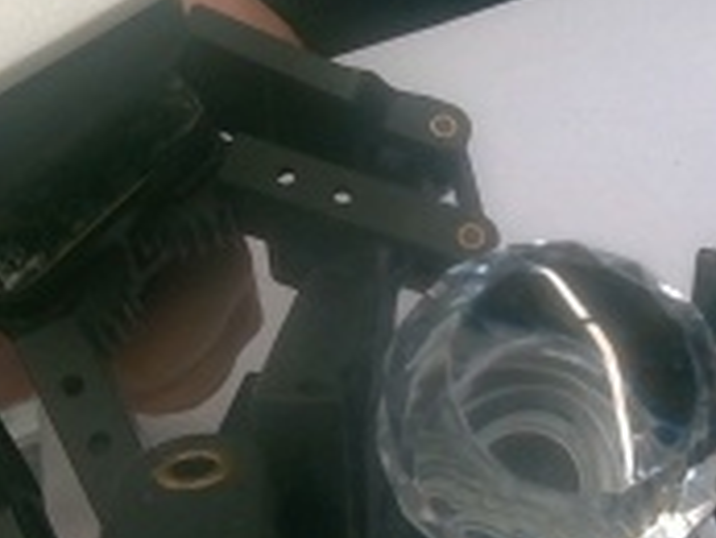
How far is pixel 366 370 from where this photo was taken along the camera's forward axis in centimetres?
8.4

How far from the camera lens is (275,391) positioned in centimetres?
7.7

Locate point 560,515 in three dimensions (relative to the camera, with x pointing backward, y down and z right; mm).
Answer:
(-78, 22, 18)

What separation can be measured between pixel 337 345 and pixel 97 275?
0.077 meters

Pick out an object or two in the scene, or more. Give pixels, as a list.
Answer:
- clear faceted knob [556, 415]

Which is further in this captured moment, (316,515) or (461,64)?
(461,64)

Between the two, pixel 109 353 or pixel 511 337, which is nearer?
pixel 511 337

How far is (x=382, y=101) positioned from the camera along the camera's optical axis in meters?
0.161

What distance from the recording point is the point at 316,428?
0.076 m

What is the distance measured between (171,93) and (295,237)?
0.032 metres

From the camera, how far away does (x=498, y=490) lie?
0.080 metres

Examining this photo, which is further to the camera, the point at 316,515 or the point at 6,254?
the point at 6,254

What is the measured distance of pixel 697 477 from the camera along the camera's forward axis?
0.078 m

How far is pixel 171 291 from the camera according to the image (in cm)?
17.8

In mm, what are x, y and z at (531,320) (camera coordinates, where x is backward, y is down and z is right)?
(-85, 5, 17)

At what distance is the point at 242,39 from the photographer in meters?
0.162

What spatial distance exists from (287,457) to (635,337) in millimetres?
34
